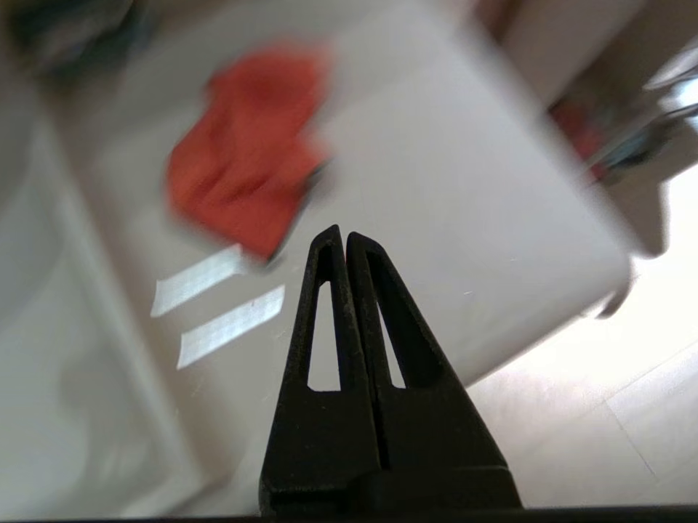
Query: Between the towel seen at (247, 173) and the counter seen at (428, 217), what's the distance?
Result: Around 0.159 m.
Query: Please tell me the depth of the towel seen at (247, 173) as seen from the camera.
Result: Around 0.381 m.
Query: Estimate the depth separation of the spot at (411, 81) relative to the spot at (89, 272).
Result: Around 0.116 m.
Query: Estimate how far from the lens the spot at (102, 442) is.
Result: Around 0.384 m.
